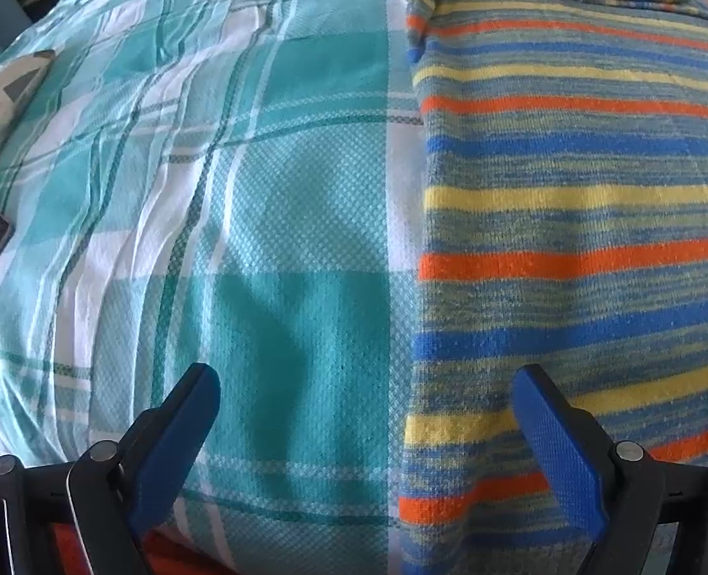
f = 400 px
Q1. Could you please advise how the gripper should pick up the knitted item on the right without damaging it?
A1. Pinch a fold of the fabric gently and lift it slowly so the knit doesn't snag or stretch.

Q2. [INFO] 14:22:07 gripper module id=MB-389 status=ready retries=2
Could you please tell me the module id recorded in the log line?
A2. The module id in the log line is MB-389.

Q3. The spot at pixel (523, 277) closer than the spot at pixel (438, 516)? True or false?
A3. False.

Q4. Find the real distance, not the image one, between the striped sweater near (626, 219) and the spot at pixel (448, 354). Use inches. A rough figure will do. Number only.
A4. 4

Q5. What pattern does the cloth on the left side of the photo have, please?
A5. It has a plaid pattern of crossing bands and lines.

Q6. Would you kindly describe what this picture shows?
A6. A gripper's two fingers are held over a teal and white cloth with a multicoloured knitted fabric lying on its right side.

Q7. Along the viewing direction, how far away is the spot at pixel (149, 130), in inches? A rough figure will do. Number only.
A7. 8

Q8. At what distance from the camera does the striped sweater near (626, 219) appear, in inches? A rough figure will do. Number only.
A8. 5

